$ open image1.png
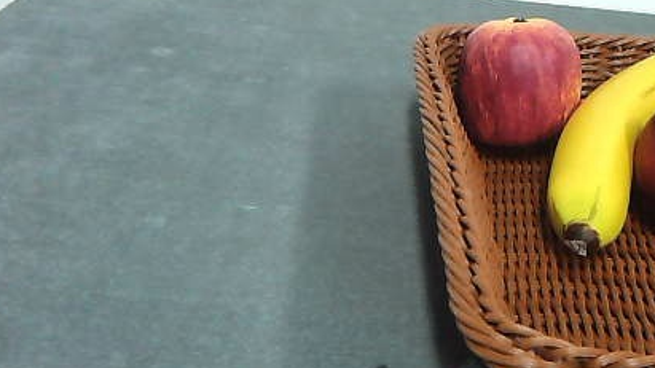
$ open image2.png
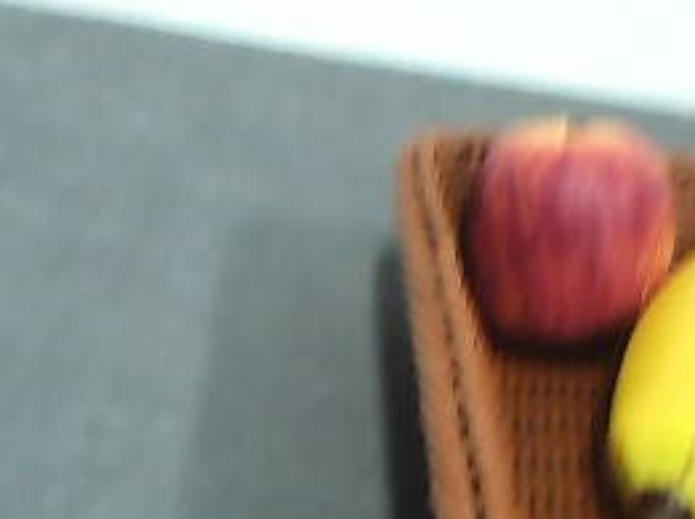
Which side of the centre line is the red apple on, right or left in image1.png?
right
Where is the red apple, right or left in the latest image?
right
